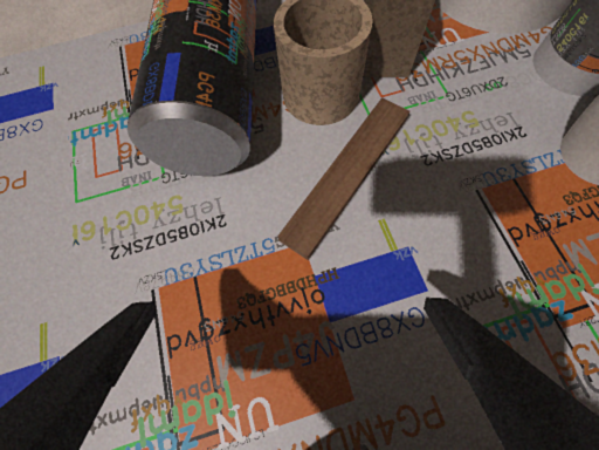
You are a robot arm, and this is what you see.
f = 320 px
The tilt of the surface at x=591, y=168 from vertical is 10 degrees.
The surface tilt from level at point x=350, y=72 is 89 degrees.
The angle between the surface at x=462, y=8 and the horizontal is 90 degrees.
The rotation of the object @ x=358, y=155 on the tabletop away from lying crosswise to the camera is 55 degrees.
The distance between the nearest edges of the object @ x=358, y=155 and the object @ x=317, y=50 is 1.1 centimeters.
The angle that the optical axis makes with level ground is 69 degrees.
